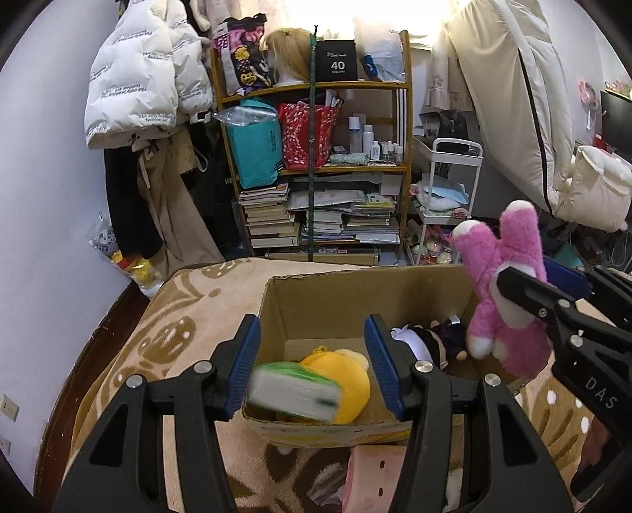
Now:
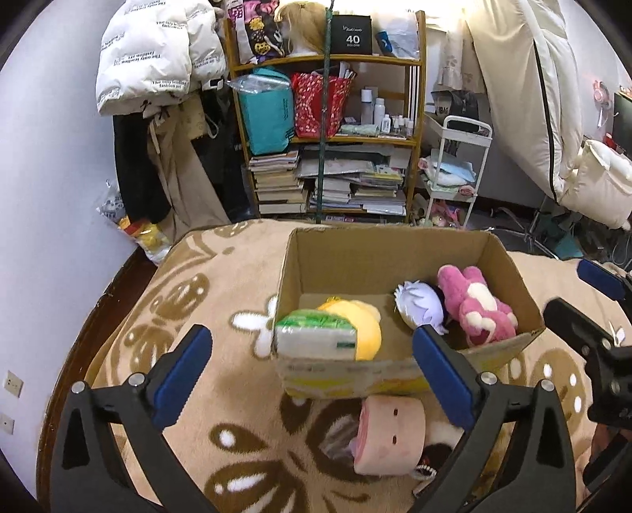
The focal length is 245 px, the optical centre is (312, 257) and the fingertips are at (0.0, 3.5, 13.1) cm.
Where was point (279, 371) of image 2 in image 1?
[255, 429]
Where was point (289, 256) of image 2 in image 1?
[266, 306]
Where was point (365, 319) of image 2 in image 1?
[351, 370]
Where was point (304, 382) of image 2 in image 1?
[285, 437]
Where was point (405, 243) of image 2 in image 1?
[390, 286]
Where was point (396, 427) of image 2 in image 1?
[382, 479]
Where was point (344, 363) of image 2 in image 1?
[320, 426]
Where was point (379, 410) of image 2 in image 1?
[364, 464]
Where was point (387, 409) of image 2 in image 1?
[373, 462]
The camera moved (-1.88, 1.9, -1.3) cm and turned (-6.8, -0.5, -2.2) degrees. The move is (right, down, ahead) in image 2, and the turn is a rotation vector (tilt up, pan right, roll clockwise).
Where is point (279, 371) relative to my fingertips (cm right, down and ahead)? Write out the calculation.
Match in image 1: (255, 429)
Lens distortion: too large to triangulate
Estimated depth ≈ 16.2 cm
Right of the camera ≈ -2.4 cm
Down from the camera ≈ 8.3 cm
From the fingertips = (right, down, depth) - fingertips = (-2.4, 8.3, 16.2) - (0.0, 3.5, 13.1) = (-2.4, 4.8, 3.1) cm
Would closing now pinch that exact spot? no
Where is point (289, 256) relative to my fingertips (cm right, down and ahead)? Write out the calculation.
Match in image 1: (266, 306)
Lens distortion: too large to triangulate
Estimated depth ≈ 22.7 cm
Right of the camera = (x - centre x) × depth / focal length = (289 - 312) × 22.7 / 245 = -2.1 cm
Down from the camera = (y - centre y) × depth / focal length = (256 - 257) × 22.7 / 245 = -0.1 cm
From the fingertips = (right, down, depth) - fingertips = (-2.1, -0.1, 22.7) - (0.0, 3.5, 13.1) = (-2.1, -3.6, 9.6) cm
Would closing now pinch that exact spot? no
